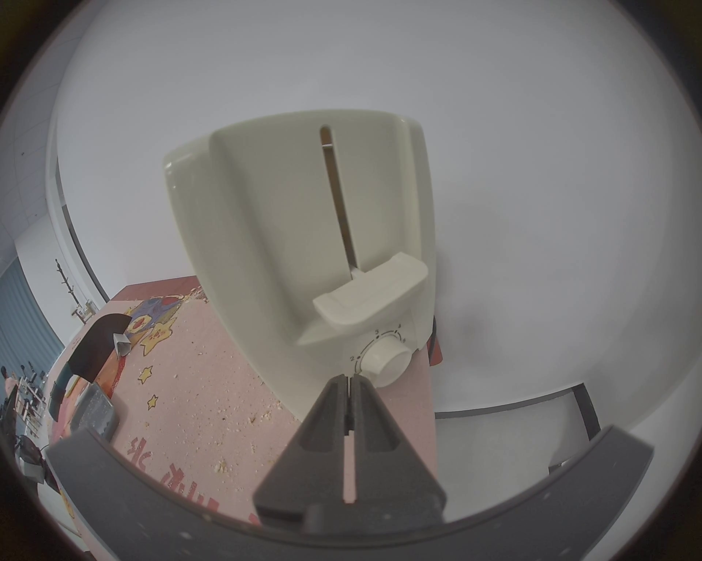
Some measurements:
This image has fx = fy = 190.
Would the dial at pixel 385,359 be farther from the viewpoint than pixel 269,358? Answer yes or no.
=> Yes
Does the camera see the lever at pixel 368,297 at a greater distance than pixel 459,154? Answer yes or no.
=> No
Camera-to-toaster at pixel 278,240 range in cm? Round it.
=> The z-distance from the camera to the toaster at pixel 278,240 is 6 cm.
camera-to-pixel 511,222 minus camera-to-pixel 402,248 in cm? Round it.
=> Compared with pixel 402,248, pixel 511,222 is farther from the lens by 12 cm.
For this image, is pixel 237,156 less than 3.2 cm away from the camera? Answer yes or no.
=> No
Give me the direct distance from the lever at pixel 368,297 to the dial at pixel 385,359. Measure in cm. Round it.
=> The 3D distance between the lever at pixel 368,297 and the dial at pixel 385,359 comes to 4 cm.
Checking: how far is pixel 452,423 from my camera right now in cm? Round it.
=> From the lens, pixel 452,423 is about 56 cm away.
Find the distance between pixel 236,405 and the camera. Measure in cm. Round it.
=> The picture puts pixel 236,405 at a depth of 13 cm.
